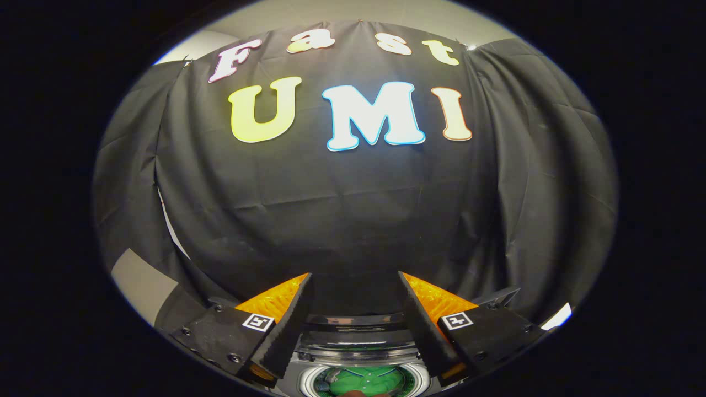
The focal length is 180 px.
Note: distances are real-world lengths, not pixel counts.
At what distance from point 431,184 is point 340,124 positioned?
458mm

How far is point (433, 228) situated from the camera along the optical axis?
30.11 inches

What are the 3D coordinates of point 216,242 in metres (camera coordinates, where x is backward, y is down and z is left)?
(-0.639, 0.196, 0.653)

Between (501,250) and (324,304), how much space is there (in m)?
0.913

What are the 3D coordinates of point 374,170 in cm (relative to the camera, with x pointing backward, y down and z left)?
(-66.9, -15.7, -6.7)

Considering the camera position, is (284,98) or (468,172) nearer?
(284,98)

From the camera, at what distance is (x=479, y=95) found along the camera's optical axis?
1.836 ft

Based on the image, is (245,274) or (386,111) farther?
(245,274)

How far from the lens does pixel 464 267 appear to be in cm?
80.9

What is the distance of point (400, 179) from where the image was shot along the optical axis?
68.6 centimetres

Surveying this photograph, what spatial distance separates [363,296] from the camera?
2.676ft

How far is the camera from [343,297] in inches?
31.67

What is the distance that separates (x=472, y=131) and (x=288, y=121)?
0.798 m

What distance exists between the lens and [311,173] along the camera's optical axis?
65.5cm

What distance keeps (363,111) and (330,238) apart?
0.595 m

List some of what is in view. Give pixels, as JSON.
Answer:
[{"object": "washing machine", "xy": [358, 344]}]

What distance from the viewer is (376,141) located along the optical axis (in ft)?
2.097
